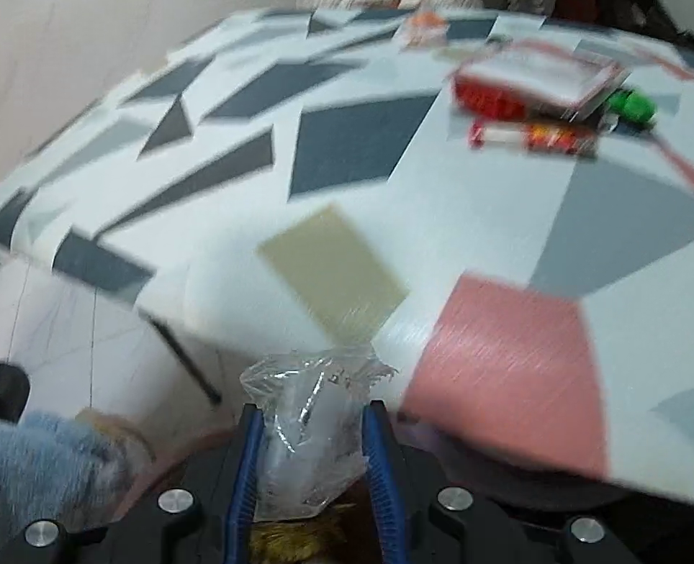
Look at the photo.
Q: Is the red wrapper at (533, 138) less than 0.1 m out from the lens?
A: no
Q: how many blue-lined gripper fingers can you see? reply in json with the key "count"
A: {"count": 2}
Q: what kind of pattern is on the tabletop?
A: scattered angular geometric shapes
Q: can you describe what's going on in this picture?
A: a black gripper with blue pads is holding a crumpled clear plastic wrapper at the edge of a table. the table is covered in a pale design with grey, beige and pink shapes, and a few colorful items, including red and green ones, sit toward the far side. a tiled floor shows on the left, with something blue and fuzzy in the lower corner.
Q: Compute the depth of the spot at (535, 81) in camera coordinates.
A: 0.261 m
